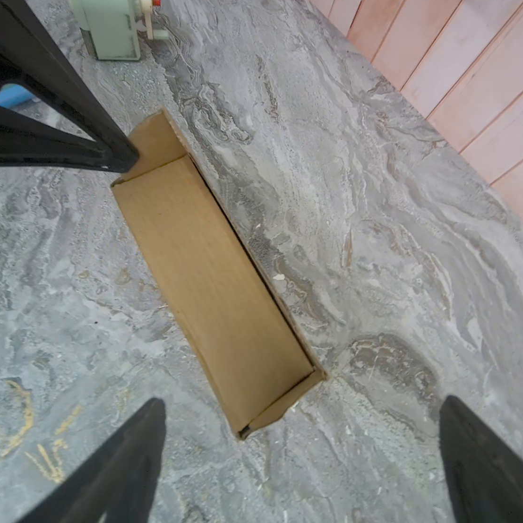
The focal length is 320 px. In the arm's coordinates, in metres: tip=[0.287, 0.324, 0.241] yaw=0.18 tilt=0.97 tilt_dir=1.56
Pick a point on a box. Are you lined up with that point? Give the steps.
Box: pixel (258, 360)
Spot straight below the gripper: (257, 413)
Error right in the image ≈ -0.001 m
Error up in the image ≈ 0.024 m
Image right, in the arm's axes = (cos(yaw), sin(yaw)) = (cos(0.18), sin(0.18)) = (0.984, 0.179)
Image up, in the arm's axes = (-sin(yaw), cos(yaw)) = (-0.179, 0.984)
Move = error right × image right + error up × image up = -0.001 × (0.984, 0.179) + 0.024 × (-0.179, 0.984) = (-0.005, 0.023) m
Goal = tip + move = (0.287, 0.324) + (-0.005, 0.023) = (0.282, 0.347) m
Distance to move = √((-0.005)² + 0.023²) = 0.024 m
Lined up (within 0.02 m)? 0.024 ≥ 0.02, so no
